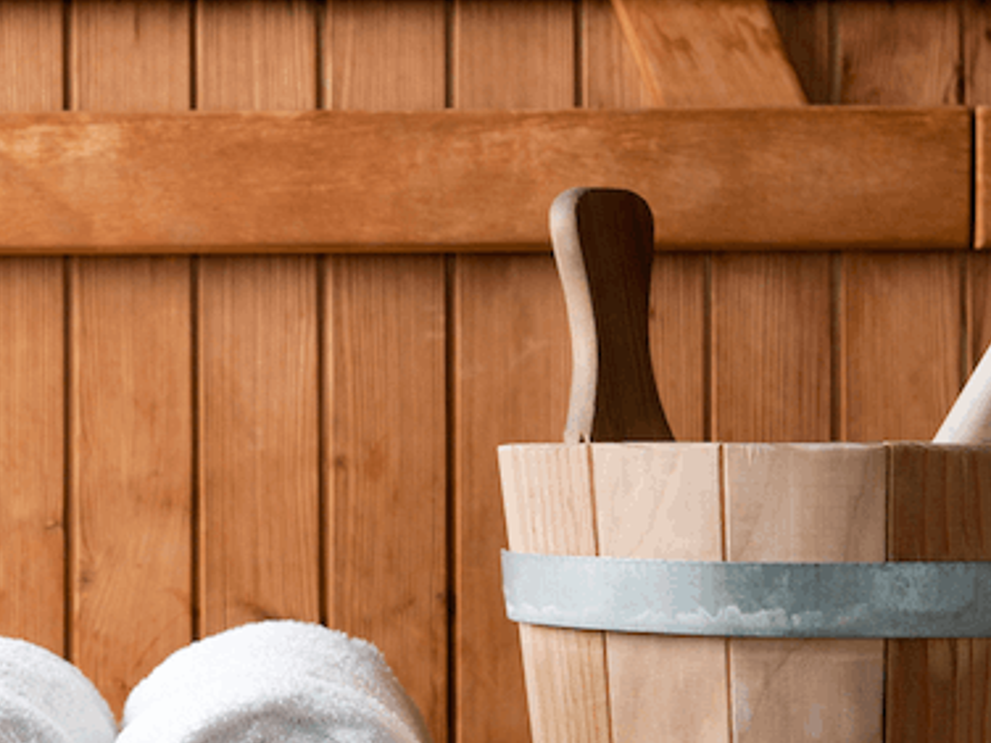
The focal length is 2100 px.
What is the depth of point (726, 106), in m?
0.961
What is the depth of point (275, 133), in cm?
96.4
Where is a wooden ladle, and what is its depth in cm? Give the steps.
Location: (607, 314)
Endpoints: (596, 191), (620, 438)
Span in pixels = sqrt((620 - 596)^2 + (438 - 191)^2) = 248 px
Actual span ≈ 9.7 cm
Distance from the camera = focal length * actual span / span in pixels = 2100 * 9.7 / 248 = 82.1 cm
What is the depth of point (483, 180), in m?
0.959
